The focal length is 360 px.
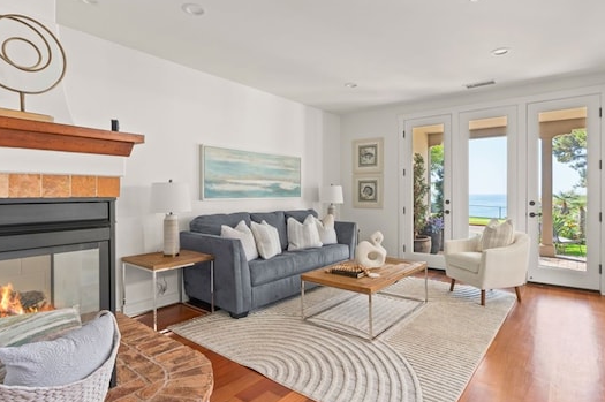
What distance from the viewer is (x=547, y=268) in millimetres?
4213

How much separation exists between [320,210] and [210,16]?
3.65 meters

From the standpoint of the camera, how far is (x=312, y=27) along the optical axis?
9.40ft

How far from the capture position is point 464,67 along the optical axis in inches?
146

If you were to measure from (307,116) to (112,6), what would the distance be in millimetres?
3255

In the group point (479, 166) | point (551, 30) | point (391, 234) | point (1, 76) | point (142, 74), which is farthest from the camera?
point (391, 234)

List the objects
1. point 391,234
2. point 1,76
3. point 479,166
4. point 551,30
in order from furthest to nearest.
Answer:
point 391,234
point 479,166
point 551,30
point 1,76

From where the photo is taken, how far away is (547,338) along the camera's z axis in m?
2.72

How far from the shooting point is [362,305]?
354 centimetres

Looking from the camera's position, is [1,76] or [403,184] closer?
[1,76]

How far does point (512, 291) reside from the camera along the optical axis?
3.98m

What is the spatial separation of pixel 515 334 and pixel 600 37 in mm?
2645

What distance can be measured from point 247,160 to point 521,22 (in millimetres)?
3171

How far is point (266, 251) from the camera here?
12.2 feet

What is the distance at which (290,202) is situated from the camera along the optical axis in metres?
5.24

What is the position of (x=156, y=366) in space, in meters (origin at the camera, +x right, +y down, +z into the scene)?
(-0.65, 0.74, 1.66)

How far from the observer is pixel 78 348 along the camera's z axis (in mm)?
1208

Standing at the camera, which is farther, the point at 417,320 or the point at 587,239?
the point at 587,239

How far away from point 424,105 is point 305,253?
9.60 feet

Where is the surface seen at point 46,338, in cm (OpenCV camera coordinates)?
(-90, 48, 132)

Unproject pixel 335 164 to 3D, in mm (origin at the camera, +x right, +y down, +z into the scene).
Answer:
(584, -638, 6105)

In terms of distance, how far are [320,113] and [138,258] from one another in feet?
11.9

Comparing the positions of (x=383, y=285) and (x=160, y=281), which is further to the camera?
(x=160, y=281)
